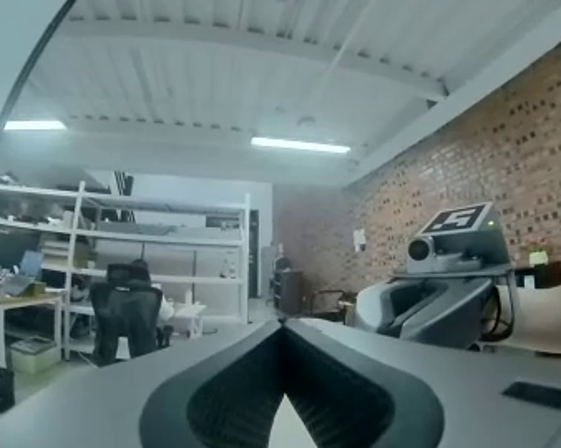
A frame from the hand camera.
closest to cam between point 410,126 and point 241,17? point 241,17
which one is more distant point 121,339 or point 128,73 point 128,73
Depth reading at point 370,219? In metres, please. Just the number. 3.47
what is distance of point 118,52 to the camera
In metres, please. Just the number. 1.69
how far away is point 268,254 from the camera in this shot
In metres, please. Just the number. 7.15
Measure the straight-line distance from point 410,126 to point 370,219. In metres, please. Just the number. 1.39
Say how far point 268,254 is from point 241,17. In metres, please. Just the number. 6.16
